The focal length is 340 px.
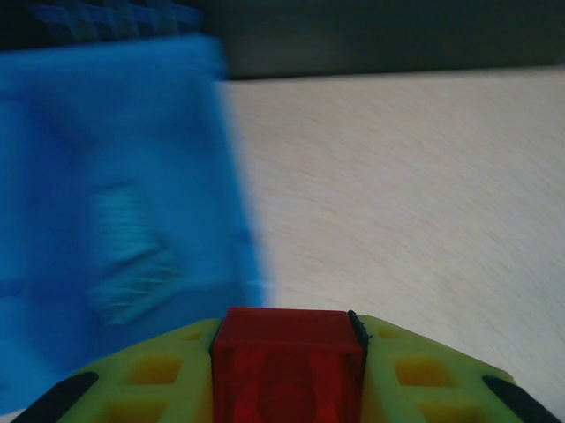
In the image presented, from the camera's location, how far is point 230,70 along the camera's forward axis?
0.386 meters

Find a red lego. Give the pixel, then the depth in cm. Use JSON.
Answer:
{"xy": [287, 358], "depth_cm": 6.9}

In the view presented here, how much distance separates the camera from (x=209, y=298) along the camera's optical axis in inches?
12.03

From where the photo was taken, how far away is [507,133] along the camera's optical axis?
41.8cm

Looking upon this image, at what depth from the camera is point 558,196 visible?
394 mm

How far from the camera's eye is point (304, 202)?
0.354m

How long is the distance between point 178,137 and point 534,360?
413mm

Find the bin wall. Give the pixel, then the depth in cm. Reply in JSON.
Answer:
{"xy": [123, 176], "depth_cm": 33.5}

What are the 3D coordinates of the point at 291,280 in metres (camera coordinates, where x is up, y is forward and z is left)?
(-0.066, 0.324, -0.009)

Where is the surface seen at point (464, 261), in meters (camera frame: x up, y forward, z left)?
(-0.052, 0.352, -0.188)

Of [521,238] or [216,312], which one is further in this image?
[521,238]

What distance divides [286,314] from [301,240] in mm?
259

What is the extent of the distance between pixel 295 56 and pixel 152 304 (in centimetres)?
29.7

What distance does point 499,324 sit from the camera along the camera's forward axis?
13.10 inches

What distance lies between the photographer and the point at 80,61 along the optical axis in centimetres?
25.4

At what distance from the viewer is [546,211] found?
0.385 meters

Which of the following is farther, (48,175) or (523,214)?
(523,214)

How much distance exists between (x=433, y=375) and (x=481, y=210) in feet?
1.196

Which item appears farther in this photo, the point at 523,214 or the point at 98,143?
the point at 523,214
